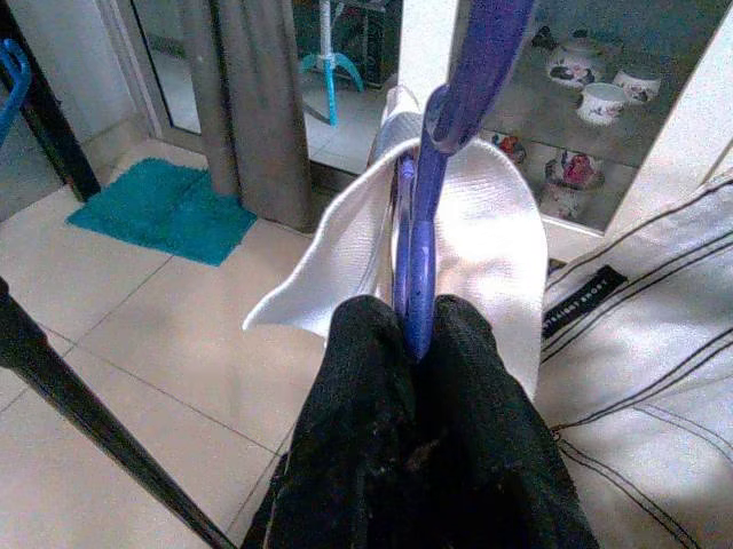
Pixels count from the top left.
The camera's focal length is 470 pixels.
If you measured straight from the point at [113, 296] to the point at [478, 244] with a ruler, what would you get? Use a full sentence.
Going straight from the point at [113, 296] to the point at [478, 244] covers 45.6 inches.
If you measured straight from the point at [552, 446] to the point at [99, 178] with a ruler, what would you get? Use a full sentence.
Going straight from the point at [552, 446] to the point at [99, 178] covers 62.7 inches.
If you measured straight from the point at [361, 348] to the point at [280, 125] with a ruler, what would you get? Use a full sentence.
Going straight from the point at [361, 348] to the point at [280, 125] covers 38.4 inches.
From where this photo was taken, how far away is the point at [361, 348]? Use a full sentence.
In this image, the depth of the point at [361, 348] is roughly 2.9 inches.
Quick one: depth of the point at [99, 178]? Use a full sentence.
The point at [99, 178] appears at a camera distance of 55.0 inches.
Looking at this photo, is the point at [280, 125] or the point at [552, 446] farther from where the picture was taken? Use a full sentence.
For the point at [280, 125] versus the point at [552, 446], the deeper object is the point at [280, 125].
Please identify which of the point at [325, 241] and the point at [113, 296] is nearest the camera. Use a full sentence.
Between the point at [325, 241] and the point at [113, 296], the lens is nearest to the point at [325, 241].
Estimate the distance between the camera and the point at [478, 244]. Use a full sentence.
Measured from the camera, the point at [478, 244] is 5.0 inches away.
